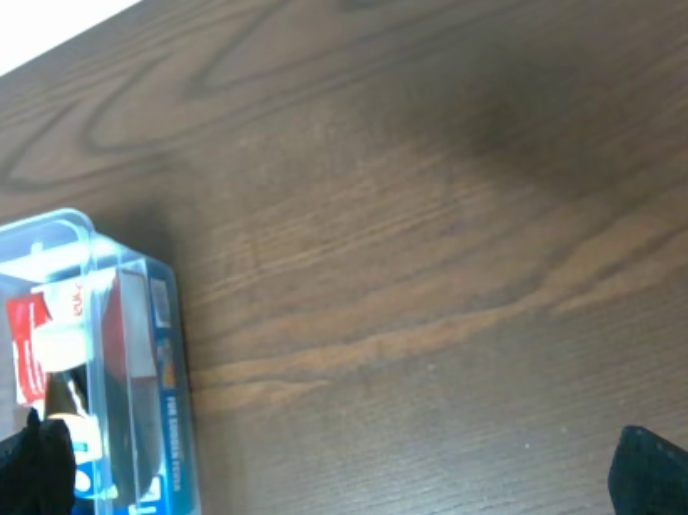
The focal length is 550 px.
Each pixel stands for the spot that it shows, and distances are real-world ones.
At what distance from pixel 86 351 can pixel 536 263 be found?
10.19 inches

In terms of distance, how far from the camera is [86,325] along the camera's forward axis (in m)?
0.30

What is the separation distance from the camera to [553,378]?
11.92 inches

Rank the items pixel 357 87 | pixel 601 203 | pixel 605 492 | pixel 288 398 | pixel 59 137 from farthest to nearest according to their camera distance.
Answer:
pixel 59 137, pixel 357 87, pixel 288 398, pixel 601 203, pixel 605 492

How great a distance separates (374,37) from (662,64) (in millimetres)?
181

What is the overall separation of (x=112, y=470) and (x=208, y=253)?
155mm

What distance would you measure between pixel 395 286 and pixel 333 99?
140 mm

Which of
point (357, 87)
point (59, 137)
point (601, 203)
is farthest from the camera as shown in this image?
point (59, 137)

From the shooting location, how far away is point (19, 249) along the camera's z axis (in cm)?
33.9

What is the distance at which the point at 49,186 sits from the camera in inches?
17.63

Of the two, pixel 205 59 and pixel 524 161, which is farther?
pixel 205 59

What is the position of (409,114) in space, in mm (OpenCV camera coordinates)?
(43, -95, 362)

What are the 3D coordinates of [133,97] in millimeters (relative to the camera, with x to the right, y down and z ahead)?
(-170, -129, 438)

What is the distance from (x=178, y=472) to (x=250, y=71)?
0.29m

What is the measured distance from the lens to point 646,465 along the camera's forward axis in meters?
0.08

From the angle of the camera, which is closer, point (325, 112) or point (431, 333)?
point (431, 333)

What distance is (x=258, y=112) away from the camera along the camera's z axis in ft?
1.31

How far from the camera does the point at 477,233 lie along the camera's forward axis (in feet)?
1.09

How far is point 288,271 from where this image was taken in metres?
0.37

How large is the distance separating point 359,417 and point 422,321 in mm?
70

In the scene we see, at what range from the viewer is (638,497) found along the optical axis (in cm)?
8.6

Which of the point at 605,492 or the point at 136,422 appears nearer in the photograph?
the point at 605,492

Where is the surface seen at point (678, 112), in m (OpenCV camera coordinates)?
(0.191, -0.083, 0.311)
